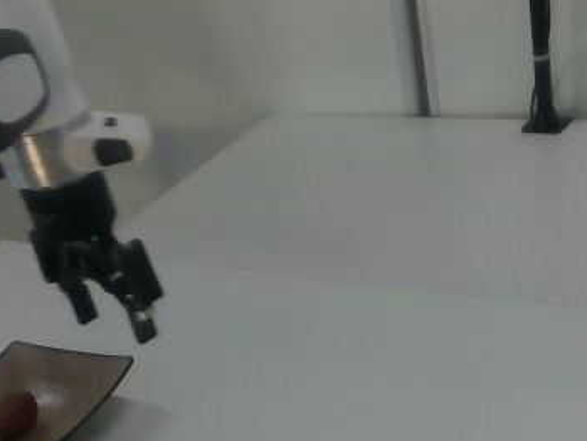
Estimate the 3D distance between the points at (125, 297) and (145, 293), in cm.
2.2
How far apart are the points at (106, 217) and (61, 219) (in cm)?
4.2
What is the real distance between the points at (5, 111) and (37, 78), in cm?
4.8
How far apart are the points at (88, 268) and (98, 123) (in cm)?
13.3
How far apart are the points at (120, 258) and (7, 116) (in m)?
0.170
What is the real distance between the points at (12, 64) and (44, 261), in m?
0.259
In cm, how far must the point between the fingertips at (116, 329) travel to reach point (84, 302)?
4.8
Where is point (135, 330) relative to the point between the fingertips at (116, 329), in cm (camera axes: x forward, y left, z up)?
-4.4, -2.7, -0.2
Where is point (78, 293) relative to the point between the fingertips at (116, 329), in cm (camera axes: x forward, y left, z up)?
1.0, 4.0, 3.5
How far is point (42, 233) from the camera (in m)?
0.914
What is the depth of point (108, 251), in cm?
92.4
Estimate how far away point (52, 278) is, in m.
1.006
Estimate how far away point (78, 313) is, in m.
1.015
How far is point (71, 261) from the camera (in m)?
0.957
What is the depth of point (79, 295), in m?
1.012
